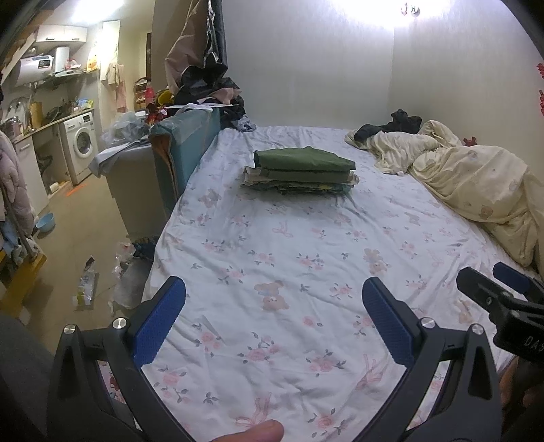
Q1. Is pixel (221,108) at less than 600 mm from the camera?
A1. No.

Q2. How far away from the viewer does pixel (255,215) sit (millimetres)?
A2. Around 516 mm.

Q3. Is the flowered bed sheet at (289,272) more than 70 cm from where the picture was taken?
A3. No.

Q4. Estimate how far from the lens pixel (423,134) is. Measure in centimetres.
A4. 85.6 cm, roughly.

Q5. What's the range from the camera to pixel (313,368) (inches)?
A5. Roughly 8.8 in from the viewpoint.

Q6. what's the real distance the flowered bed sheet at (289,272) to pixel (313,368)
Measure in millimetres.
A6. Around 183 mm.

